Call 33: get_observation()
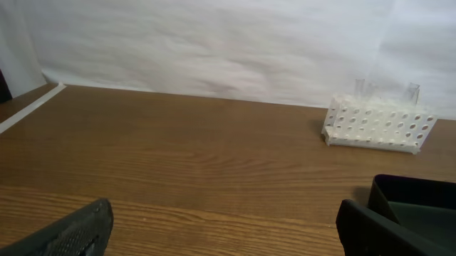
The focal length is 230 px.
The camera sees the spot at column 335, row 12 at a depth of 20 inches.
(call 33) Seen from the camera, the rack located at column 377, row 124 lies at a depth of 17 inches.
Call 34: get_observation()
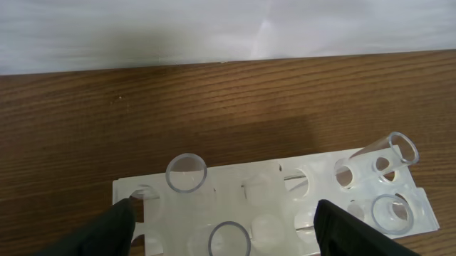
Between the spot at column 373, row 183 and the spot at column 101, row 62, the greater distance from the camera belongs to the spot at column 101, row 62.
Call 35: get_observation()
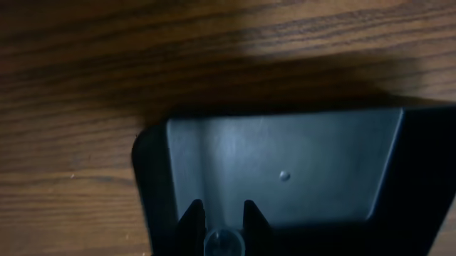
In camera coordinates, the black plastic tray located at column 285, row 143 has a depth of 6 inches.
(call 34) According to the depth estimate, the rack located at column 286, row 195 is 5 inches from the camera.
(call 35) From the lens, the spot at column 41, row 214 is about 6 inches away.
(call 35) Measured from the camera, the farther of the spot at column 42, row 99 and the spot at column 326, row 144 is the spot at column 326, row 144.
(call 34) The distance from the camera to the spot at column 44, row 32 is 8 inches.
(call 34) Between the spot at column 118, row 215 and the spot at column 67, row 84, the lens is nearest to the spot at column 118, row 215.
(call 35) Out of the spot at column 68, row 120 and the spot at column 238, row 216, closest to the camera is the spot at column 68, row 120.
